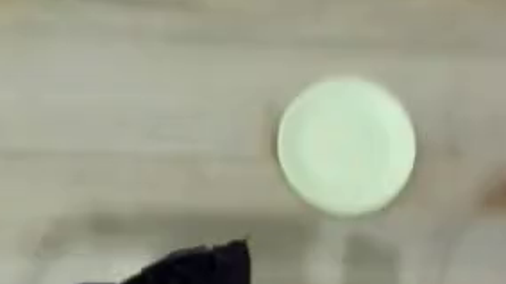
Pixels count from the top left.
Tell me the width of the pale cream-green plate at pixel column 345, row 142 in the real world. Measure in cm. 11.5 cm
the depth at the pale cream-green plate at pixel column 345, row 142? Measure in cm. 54.2 cm
